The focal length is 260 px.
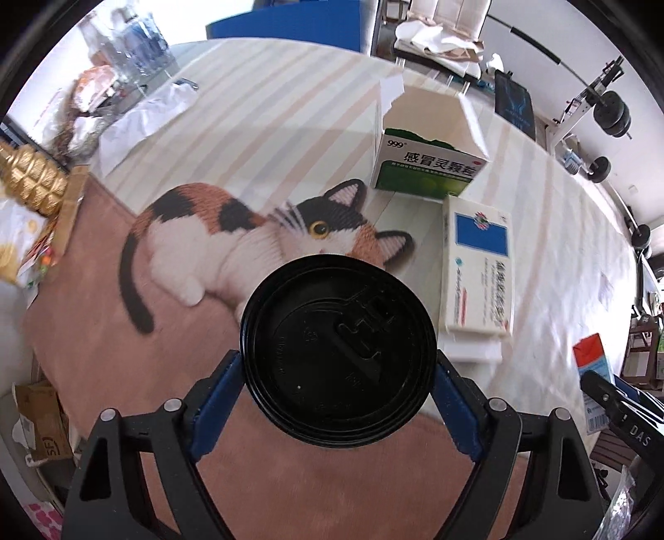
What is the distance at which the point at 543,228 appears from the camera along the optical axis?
0.23 m

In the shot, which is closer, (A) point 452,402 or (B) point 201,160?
(A) point 452,402

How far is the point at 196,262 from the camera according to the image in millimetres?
227

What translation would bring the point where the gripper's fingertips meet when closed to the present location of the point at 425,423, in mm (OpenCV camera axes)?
(84, 96, 60)

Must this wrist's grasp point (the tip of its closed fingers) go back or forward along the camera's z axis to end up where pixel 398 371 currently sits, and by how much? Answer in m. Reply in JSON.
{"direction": "back", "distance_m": 0.024}

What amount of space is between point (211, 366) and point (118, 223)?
23.2cm

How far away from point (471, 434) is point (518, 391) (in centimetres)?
20.7

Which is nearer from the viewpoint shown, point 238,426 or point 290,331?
point 290,331

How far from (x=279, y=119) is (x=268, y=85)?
88 millimetres

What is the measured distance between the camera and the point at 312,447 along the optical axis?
18.8 centimetres

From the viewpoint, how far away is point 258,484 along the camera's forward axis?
17.8 cm

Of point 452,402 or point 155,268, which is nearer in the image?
point 452,402

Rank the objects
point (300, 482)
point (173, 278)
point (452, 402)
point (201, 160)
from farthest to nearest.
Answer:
point (201, 160)
point (173, 278)
point (300, 482)
point (452, 402)

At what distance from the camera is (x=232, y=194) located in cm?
24.2

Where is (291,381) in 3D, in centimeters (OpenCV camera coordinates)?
(-1.9, 4.8, 11.1)

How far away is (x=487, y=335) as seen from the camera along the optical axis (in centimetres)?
19.5

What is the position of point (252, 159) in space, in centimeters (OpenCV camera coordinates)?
(-8.9, -13.4, 25.2)

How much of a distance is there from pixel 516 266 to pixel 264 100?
1.221 feet

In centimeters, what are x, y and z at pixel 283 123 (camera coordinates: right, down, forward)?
(-5.9, -18.9, 26.3)

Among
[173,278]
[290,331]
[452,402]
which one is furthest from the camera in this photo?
[173,278]

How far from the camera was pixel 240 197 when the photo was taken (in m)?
0.24

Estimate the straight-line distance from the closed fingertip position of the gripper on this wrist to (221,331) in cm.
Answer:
13.0

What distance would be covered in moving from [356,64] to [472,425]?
0.45m

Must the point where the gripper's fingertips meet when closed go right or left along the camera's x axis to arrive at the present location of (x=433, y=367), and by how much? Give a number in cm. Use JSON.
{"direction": "right", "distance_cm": 4.6}

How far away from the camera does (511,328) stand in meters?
0.19

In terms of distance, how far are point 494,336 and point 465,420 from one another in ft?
0.53

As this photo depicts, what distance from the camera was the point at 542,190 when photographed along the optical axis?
0.787 ft
